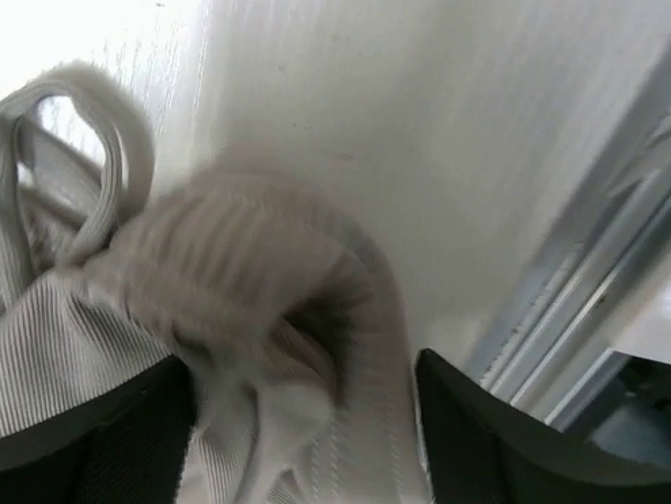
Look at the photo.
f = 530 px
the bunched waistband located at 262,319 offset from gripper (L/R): Left 1 centimetre
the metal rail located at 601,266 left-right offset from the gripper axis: Right 10 centimetres
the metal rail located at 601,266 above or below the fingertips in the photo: Above
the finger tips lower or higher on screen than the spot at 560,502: Higher
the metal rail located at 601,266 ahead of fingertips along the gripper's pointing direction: 4 centimetres
